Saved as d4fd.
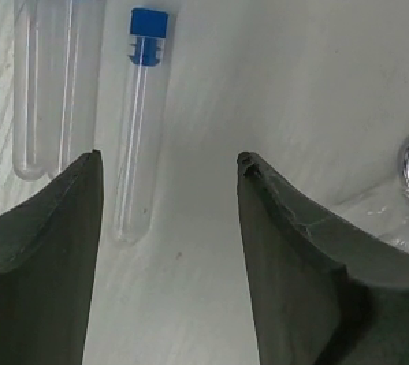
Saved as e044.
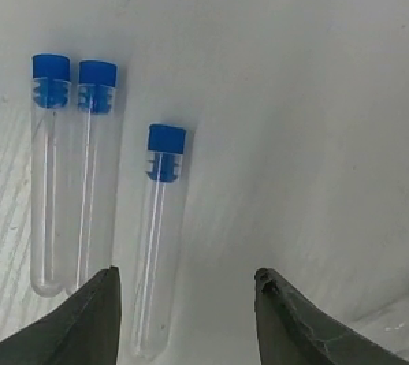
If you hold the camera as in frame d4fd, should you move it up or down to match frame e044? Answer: up
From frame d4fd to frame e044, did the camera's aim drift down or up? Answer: up
